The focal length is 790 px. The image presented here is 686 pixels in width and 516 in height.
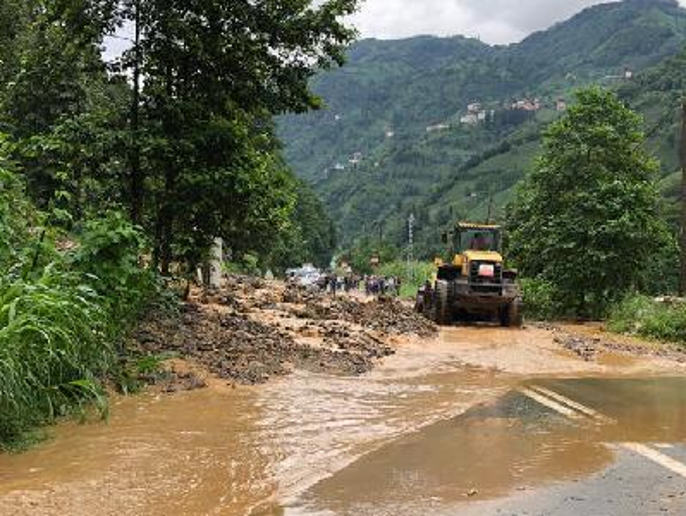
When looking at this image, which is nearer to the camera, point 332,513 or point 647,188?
point 332,513

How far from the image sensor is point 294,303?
81.2ft

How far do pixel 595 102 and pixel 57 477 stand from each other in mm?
27103

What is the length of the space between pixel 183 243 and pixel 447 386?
5.48 m

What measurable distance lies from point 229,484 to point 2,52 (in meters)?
23.7

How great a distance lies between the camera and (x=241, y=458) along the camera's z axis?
6.63 metres

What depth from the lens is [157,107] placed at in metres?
13.4

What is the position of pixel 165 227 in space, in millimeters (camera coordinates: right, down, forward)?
(-3134, -530, 13997)

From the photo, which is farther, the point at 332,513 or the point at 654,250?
the point at 654,250

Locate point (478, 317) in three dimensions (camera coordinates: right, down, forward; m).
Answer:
(4.08, 1.79, 24.01)

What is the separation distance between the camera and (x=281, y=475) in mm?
6247

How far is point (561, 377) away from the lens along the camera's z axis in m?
12.6

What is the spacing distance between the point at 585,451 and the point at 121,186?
9.36 m

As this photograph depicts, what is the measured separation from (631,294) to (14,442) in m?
24.4

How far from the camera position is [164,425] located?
759cm

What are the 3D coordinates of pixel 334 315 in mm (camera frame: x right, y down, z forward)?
(-240, 1582, 21750)

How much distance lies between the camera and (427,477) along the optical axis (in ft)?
20.2

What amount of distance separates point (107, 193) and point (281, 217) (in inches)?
119

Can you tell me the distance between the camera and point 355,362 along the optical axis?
13.0m

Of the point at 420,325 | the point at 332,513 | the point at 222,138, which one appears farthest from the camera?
the point at 420,325

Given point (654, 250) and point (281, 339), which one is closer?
point (281, 339)

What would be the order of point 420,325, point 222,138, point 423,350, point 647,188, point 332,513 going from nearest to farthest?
point 332,513 < point 222,138 < point 423,350 < point 420,325 < point 647,188

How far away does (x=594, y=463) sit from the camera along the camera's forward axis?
6.66 m
